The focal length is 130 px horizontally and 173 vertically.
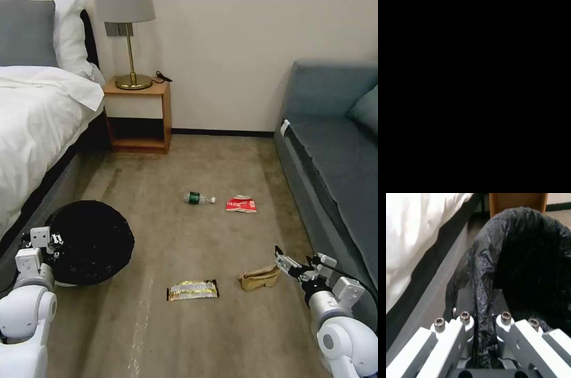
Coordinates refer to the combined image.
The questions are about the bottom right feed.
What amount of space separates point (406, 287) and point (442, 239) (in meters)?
0.251

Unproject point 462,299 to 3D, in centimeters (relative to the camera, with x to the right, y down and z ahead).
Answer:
(-1.4, 0.9, 10.8)

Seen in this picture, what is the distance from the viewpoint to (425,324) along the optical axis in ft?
1.323

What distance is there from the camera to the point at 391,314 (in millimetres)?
296

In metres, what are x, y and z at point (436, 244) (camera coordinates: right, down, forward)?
(-0.162, -0.118, 0.474)

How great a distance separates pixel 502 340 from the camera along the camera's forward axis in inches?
3.68

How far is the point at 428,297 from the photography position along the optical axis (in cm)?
41.7

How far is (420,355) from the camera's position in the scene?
69 mm

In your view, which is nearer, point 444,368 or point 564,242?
point 444,368

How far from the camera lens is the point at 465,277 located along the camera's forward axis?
0.139 metres

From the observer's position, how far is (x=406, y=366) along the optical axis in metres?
0.060

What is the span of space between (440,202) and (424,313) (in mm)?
258

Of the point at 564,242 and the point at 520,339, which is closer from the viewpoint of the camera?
the point at 520,339

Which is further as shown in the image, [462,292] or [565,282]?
[565,282]

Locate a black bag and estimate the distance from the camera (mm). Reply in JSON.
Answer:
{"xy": [539, 265], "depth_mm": 196}

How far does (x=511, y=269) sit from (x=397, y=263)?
224mm

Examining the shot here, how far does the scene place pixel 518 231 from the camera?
15.4cm

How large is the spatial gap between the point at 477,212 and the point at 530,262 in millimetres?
1303
